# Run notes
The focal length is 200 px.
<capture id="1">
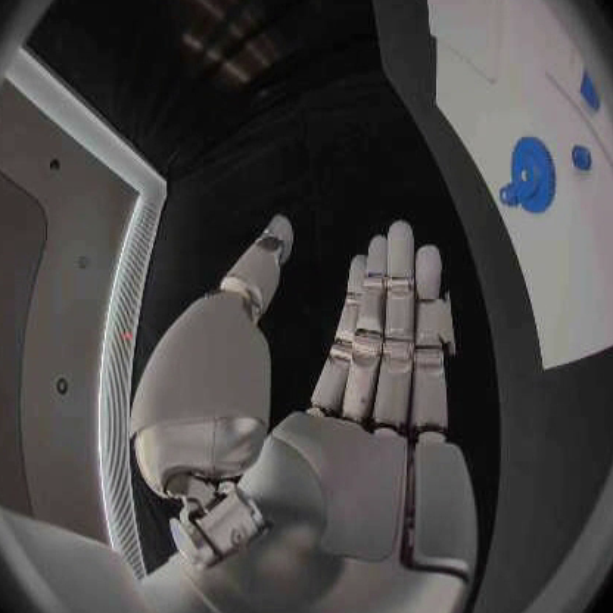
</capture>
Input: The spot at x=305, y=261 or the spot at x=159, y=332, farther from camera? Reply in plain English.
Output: For the spot at x=305, y=261 versus the spot at x=159, y=332, the deeper object is the spot at x=159, y=332.
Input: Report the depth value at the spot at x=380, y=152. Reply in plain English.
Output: The distance between the camera and the spot at x=380, y=152 comes out to 71.3 cm.
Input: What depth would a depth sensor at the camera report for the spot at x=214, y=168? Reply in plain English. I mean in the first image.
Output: Judging by eye, the spot at x=214, y=168 is 113.4 cm from the camera.
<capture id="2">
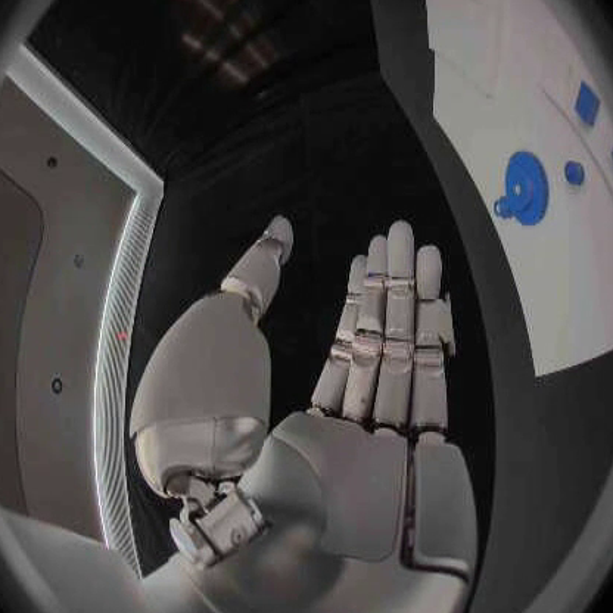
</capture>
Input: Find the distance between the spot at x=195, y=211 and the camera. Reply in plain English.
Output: The spot at x=195, y=211 is at a depth of 109.4 cm.
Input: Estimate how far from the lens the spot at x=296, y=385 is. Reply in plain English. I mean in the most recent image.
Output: Seen from the camera, the spot at x=296, y=385 lies at a depth of 67.8 cm.
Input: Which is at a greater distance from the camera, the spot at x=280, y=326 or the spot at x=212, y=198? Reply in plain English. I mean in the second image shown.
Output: Out of the spot at x=280, y=326 and the spot at x=212, y=198, the one further from the camera is the spot at x=212, y=198.
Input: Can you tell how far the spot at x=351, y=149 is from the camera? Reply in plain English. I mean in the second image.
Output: The distance between the lens and the spot at x=351, y=149 is 78.0 cm.
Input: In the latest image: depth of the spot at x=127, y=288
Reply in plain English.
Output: The z-distance from the camera to the spot at x=127, y=288 is 110.6 cm.
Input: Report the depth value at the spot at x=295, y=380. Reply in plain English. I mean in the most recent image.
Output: Judging by eye, the spot at x=295, y=380 is 68.3 cm from the camera.
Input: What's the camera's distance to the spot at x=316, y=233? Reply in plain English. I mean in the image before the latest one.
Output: Along the camera's viewing axis, the spot at x=316, y=233 is 75.7 cm out.
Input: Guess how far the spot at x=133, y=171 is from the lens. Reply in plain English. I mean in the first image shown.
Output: The range from the camera to the spot at x=133, y=171 is 111.8 cm.
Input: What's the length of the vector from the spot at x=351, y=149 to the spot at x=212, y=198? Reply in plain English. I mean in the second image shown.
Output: The spot at x=212, y=198 lies at a distance from the spot at x=351, y=149 of about 80.6 cm.
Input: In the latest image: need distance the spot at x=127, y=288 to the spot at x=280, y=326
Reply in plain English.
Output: Going straight from the spot at x=127, y=288 to the spot at x=280, y=326 covers 126.4 cm.
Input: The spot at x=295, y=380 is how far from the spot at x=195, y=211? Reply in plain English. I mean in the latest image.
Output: In the real scene, the spot at x=195, y=211 and the spot at x=295, y=380 are separated by 103.7 cm, point to point.
